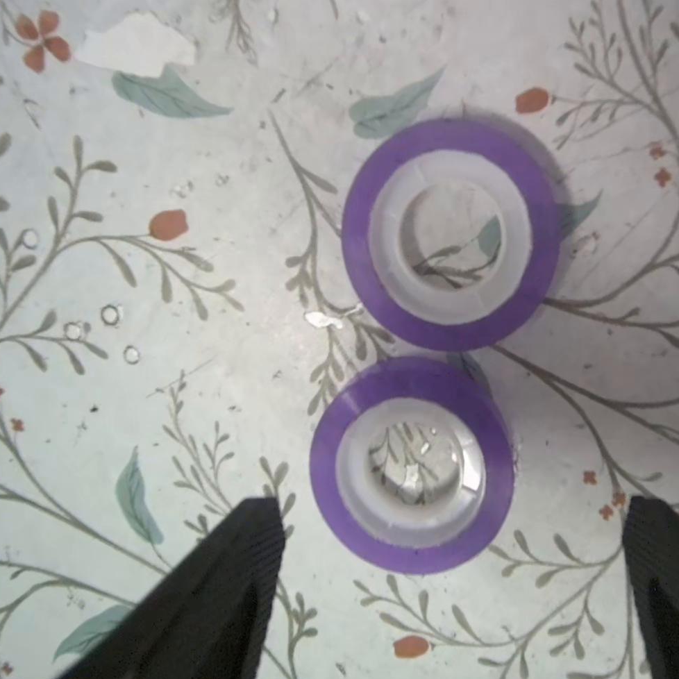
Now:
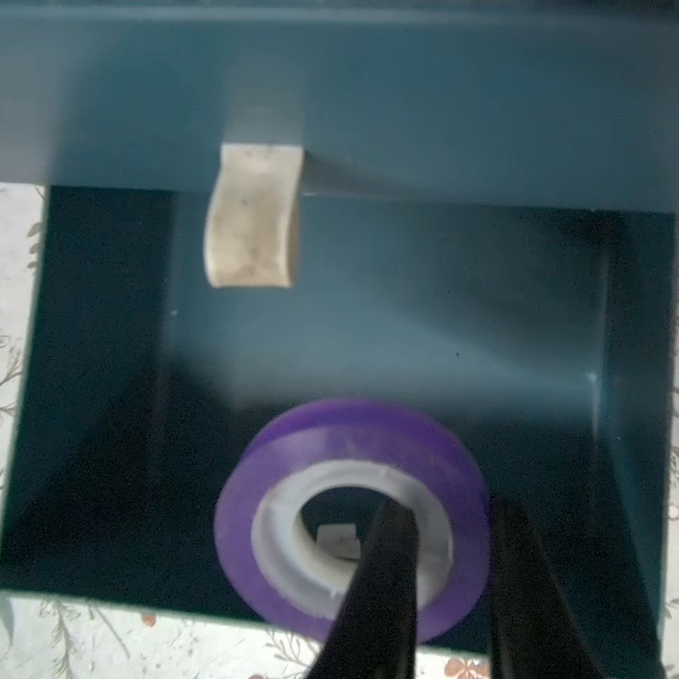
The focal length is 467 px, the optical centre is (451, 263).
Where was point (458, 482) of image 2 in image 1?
moved
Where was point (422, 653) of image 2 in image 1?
moved
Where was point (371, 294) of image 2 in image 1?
out of view
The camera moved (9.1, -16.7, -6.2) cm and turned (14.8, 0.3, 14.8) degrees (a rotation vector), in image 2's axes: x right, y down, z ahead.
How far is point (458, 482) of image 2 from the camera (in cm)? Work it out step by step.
Match in image 1: it moved, so can't triangulate
Estimated depth ≈ 8.9 cm
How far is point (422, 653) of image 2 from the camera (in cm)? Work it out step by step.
Match in image 1: it moved, so can't triangulate
Estimated depth ≈ 6.0 cm
